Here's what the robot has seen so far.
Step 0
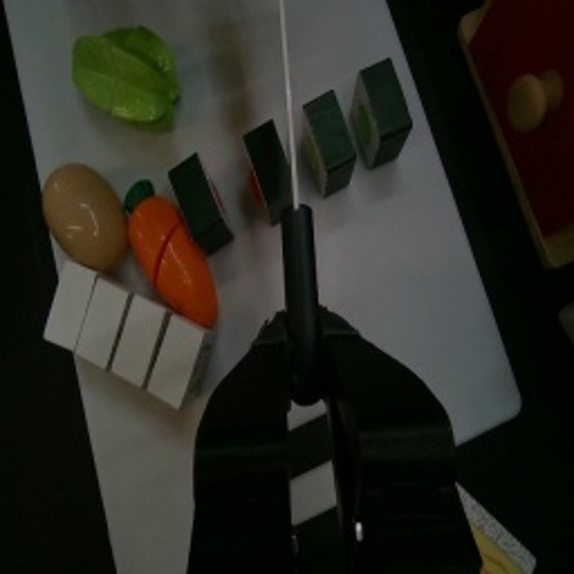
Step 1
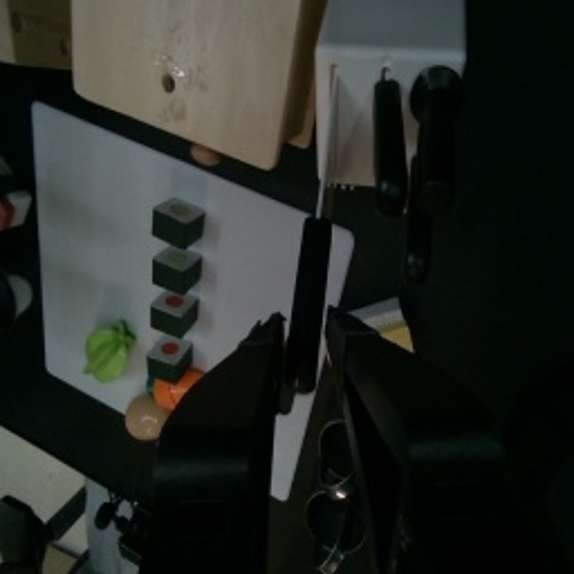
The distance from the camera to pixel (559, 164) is 26.5cm.
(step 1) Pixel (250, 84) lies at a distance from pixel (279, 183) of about 12.7cm.
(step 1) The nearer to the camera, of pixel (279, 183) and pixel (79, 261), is pixel (279, 183).
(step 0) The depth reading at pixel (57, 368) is 24.2cm.
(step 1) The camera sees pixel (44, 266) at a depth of 43.2cm.
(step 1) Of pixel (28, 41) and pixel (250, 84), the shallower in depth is pixel (250, 84).
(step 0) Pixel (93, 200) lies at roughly 21.0cm from the camera.
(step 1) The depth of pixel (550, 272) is 28.7cm.
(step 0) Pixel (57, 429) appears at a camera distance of 23.7cm.
